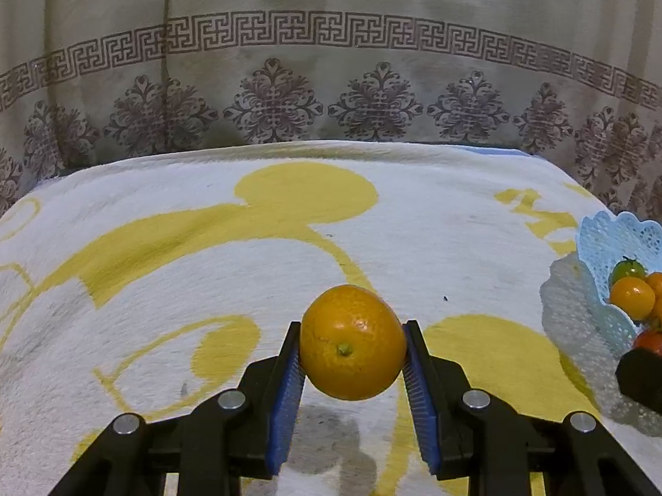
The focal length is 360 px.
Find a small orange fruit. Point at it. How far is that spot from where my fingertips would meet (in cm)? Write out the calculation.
Where the fingertips would meet: pixel (352, 332), depth ≈ 13.1 cm
Small orange fruit: pixel (352, 340), depth ≈ 9.3 cm
Ahead = object depth - fingertip depth = 9.3 - 13.1 = -3.8 cm
Right of the fingertips ≈ 0.0 cm
Down from the fingertips ≈ -0.8 cm
Total distance = √(ahead² + right² + down²) = √((-3.8)² + 0.0² + (-0.8)²) = 3.9 cm
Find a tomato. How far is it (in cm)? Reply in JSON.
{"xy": [630, 293], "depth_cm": 22.3}
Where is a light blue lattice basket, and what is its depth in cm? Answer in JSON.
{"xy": [608, 241], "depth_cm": 28.0}
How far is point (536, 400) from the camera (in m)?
0.192
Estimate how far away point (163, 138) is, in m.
0.466
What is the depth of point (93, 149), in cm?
43.4
